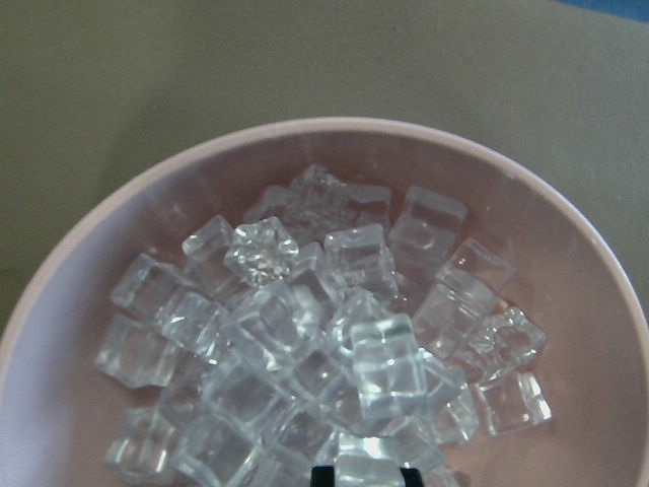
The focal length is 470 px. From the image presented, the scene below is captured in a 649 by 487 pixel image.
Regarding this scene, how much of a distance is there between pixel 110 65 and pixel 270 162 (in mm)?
105

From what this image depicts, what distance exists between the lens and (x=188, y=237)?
0.597ft

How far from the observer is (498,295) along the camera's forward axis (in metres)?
0.184

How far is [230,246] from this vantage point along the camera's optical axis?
0.169 metres

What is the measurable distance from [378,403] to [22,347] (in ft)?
0.338

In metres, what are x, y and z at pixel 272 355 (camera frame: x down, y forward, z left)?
(0.040, 0.166, 0.019)

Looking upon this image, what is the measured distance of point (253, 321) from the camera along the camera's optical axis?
0.163 metres

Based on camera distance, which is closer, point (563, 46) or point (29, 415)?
point (29, 415)

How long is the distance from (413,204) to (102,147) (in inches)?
5.53

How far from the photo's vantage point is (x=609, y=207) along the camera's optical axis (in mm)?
234

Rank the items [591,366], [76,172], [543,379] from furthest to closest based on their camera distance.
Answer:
1. [76,172]
2. [543,379]
3. [591,366]

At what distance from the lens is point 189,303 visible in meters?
0.170

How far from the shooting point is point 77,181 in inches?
8.36

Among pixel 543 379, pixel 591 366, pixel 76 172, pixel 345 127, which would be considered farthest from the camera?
pixel 76 172

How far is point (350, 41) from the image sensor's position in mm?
210

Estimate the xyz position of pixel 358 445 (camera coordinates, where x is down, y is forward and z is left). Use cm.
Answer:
(6.5, 15.0, -1.0)

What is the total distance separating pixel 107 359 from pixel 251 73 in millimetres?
133

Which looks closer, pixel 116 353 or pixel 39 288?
pixel 39 288

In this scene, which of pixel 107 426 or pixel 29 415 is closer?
pixel 29 415

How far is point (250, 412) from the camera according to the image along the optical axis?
0.553 ft

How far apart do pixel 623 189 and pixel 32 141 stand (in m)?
0.279

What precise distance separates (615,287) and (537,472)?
0.092 meters

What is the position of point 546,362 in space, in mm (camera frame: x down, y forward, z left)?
(48, 187, -88)
